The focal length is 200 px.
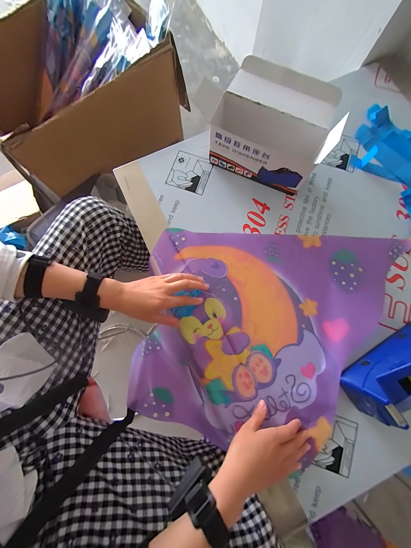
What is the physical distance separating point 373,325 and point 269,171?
37.6cm

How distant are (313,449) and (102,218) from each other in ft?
1.94

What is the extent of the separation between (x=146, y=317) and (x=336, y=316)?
37.8 cm

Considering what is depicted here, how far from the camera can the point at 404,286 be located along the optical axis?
0.43 m

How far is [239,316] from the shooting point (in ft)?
1.34

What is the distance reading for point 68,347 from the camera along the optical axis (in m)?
0.36

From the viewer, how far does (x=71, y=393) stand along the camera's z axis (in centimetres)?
34.5

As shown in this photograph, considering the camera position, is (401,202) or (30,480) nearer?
(30,480)

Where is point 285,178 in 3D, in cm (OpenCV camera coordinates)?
(16.6, -19.8, 41.6)

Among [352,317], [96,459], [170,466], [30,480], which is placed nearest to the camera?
[30,480]

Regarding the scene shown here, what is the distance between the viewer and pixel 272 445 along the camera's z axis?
315 millimetres

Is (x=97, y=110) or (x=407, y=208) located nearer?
(x=407, y=208)

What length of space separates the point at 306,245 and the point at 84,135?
2.312 feet

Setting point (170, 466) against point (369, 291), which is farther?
point (369, 291)

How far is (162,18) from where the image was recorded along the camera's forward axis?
1.971 ft

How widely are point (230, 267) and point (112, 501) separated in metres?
0.43

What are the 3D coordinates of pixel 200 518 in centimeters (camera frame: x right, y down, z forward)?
(-0.6, 29.9, 24.6)

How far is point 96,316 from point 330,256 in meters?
0.49

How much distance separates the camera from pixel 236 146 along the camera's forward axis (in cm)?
39.2

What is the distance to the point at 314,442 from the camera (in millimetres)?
371

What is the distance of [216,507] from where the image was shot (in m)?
0.25

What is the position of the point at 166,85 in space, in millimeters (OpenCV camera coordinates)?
(-125, -604, 645)

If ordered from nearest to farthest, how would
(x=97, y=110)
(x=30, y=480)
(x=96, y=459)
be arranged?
1. (x=30, y=480)
2. (x=96, y=459)
3. (x=97, y=110)
